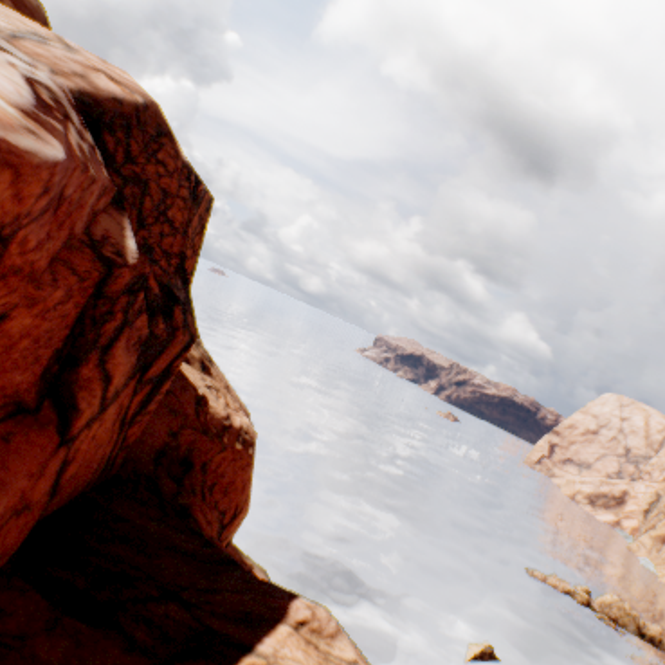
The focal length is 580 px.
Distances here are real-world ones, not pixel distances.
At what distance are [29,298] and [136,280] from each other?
2.59 metres

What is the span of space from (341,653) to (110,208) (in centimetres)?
850

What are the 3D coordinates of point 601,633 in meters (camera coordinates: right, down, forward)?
(28.33, 31.11, 64.00)

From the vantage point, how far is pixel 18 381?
8150 mm

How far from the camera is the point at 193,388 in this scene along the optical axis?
19.3 metres

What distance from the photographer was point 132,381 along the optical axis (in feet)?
36.9

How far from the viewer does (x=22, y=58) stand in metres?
9.47

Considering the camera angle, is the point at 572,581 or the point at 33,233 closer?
the point at 33,233

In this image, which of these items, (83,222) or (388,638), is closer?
(83,222)

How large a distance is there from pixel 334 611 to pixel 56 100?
44031 millimetres

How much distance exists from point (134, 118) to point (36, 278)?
5.60m

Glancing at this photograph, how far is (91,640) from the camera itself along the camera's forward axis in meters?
8.33

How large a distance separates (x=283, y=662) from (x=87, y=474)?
4.89 meters

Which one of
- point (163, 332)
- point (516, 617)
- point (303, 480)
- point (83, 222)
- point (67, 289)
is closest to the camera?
point (67, 289)

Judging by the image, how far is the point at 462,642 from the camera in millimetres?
49223

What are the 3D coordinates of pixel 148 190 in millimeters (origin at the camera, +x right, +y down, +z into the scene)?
(-3716, -2940, 11521)

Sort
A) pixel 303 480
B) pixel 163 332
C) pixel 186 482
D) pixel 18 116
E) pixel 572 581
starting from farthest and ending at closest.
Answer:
1. pixel 572 581
2. pixel 303 480
3. pixel 186 482
4. pixel 163 332
5. pixel 18 116

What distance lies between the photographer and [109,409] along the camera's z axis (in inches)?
408

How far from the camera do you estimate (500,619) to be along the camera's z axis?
186ft

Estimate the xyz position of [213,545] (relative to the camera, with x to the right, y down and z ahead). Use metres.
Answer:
(-2.77, 4.87, 14.30)

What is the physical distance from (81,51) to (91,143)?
16.6 ft

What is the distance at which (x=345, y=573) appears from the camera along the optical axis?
51.7 m

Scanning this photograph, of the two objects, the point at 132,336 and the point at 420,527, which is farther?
the point at 420,527
